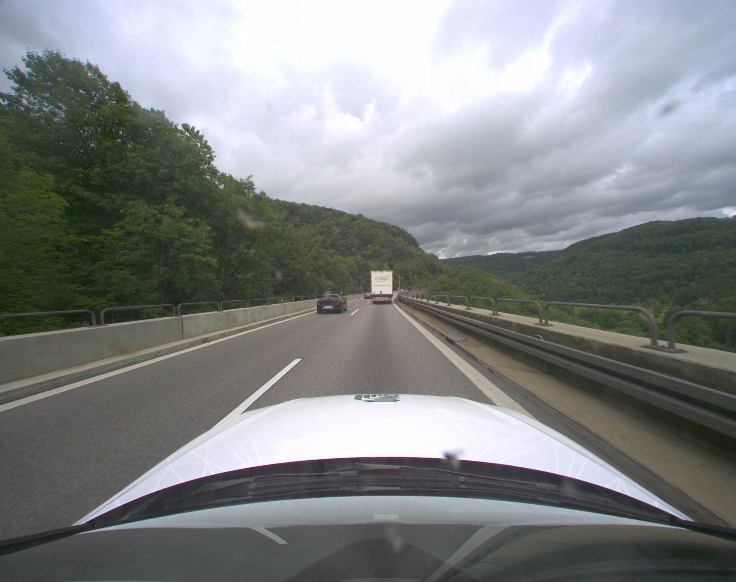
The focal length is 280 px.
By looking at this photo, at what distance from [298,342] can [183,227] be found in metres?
15.3

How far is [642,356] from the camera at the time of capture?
109 inches

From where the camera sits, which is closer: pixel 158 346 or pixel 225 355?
pixel 225 355

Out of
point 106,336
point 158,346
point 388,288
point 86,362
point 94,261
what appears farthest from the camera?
point 388,288

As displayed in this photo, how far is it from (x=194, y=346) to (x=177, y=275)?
47.2 ft

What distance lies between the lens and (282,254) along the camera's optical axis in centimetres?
4286

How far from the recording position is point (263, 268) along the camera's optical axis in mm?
31803

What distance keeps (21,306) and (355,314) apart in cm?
1436

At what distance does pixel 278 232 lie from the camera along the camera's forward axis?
2892cm

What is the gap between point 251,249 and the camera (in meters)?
28.0

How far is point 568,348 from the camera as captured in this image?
3.58 meters

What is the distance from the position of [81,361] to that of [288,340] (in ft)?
14.8

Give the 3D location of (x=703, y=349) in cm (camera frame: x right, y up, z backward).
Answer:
(304, -55, -254)

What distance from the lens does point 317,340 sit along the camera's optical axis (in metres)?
8.65

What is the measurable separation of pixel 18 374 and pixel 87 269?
64.6 feet

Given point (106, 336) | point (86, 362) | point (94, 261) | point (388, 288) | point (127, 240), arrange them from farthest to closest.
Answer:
point (388, 288), point (94, 261), point (127, 240), point (106, 336), point (86, 362)

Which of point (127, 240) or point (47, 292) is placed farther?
point (127, 240)

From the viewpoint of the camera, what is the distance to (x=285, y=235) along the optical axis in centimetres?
4834

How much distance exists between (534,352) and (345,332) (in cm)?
672

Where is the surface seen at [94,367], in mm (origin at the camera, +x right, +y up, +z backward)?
(-5452, -1496, -5385)

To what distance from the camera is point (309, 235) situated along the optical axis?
52420 millimetres

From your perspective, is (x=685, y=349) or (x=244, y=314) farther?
(x=244, y=314)

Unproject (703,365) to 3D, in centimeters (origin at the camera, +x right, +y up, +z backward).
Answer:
(270, -61, -225)
